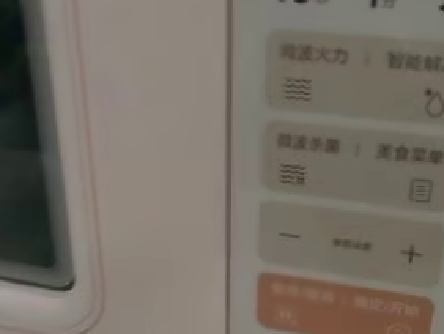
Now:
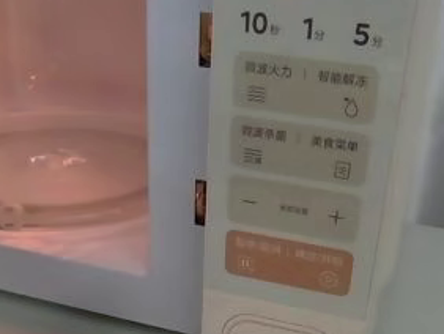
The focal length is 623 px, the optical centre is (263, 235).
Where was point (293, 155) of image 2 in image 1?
[351, 171]
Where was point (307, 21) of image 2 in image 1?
out of view
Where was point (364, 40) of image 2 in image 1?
out of view
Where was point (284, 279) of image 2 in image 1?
out of view
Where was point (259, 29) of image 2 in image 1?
out of view
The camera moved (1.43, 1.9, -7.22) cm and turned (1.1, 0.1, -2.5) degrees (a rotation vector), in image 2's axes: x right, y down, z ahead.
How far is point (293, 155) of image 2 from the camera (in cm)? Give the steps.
Match in image 1: (351, 171)
Lens distortion: small
With the camera's turn undone = (351, 171) rotated by (-1.1, -0.1, 2.5) degrees = (352, 187)
Disparity in x = 352 − 293 = 59 px
Pixels from centre = 352 − 263 = 89 px
Depth = (focal length × move right − pixels from centre × move ahead) / disparity = (623 × 1.43 − 89 × (-7.22)) / 59 = (890.89 − (-642.58)) / 59 = 1533.47 / 59 = 26.0 cm
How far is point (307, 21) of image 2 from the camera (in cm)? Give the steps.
Match in image 1: out of view, so can't triangulate
Estimated depth ≈ 23.7 cm
